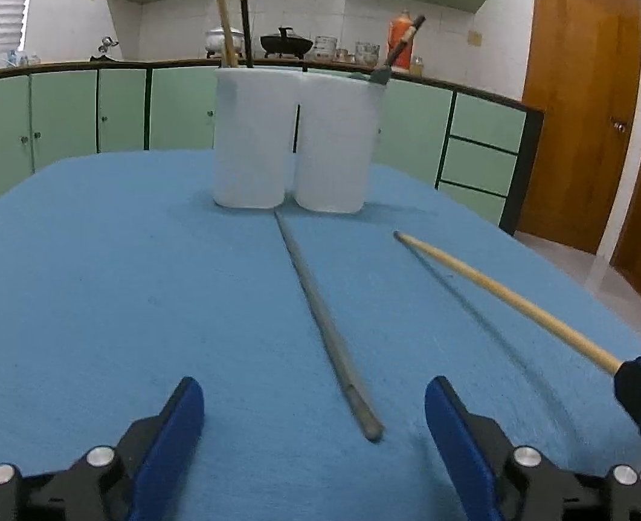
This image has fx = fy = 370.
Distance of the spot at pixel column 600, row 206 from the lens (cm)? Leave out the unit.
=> 208.5
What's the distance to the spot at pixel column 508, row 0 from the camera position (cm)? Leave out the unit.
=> 170.9
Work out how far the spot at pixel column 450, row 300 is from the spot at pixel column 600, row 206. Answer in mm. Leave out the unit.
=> 2704
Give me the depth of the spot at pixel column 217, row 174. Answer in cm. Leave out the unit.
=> 31.7
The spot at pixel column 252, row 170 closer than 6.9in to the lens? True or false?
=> False
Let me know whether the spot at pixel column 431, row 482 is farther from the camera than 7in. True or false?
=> False
